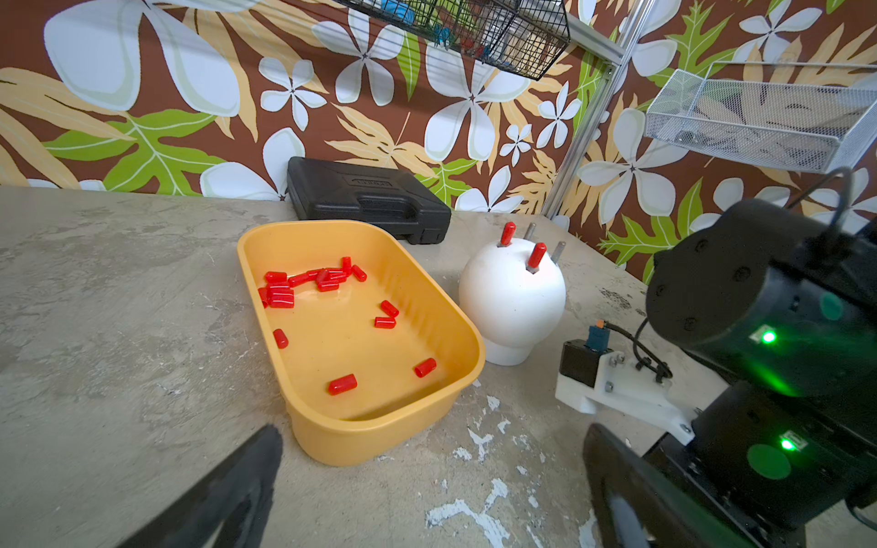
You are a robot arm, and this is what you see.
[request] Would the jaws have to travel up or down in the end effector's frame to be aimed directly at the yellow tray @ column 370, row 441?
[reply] Move the gripper down.
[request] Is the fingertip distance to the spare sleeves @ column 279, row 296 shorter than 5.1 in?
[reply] No.
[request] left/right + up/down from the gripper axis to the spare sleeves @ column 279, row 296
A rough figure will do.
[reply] Go 16 cm left and 8 cm down.
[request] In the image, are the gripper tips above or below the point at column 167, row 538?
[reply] The gripper tips appear above the point at column 167, row 538 in the image.
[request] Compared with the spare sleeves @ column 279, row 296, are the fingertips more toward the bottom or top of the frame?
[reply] The fingertips are closer to the bottom edge than the spare sleeves @ column 279, row 296.
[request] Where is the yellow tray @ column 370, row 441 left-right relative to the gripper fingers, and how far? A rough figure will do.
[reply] For the yellow tray @ column 370, row 441: 4 cm left.
